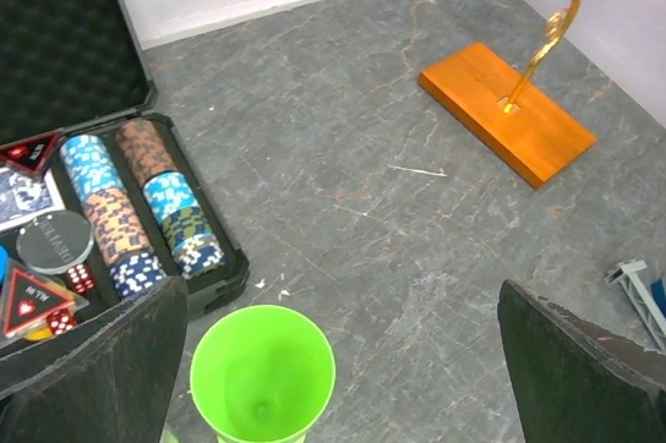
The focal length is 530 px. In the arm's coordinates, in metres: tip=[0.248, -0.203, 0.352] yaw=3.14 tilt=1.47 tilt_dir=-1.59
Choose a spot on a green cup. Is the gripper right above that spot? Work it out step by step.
Green cup: pixel (262, 371)
Where the gripper would land: (301, 438)
Error right in the picture ≈ -0.026 m
Error up in the picture ≈ 0.059 m
Picture right, in the arm's axes = (cos(yaw), sin(yaw)) = (cos(3.14), sin(3.14)) = (-1.000, 0.002)
Picture up, in the arm's axes = (-sin(yaw), cos(yaw)) = (-0.002, -1.000)
Move = error right × picture right + error up × picture up = -0.026 × (-1.000, 0.002) + 0.059 × (-0.002, -1.000) = (0.026, -0.059) m
Target = tip + move = (0.248, -0.203) + (0.026, -0.059) = (0.274, -0.262) m
Length of the move = √(0.026² + (-0.059)²) = 0.064 m
Lined up (within 0.02 m)? 0.064 ≥ 0.02, so no
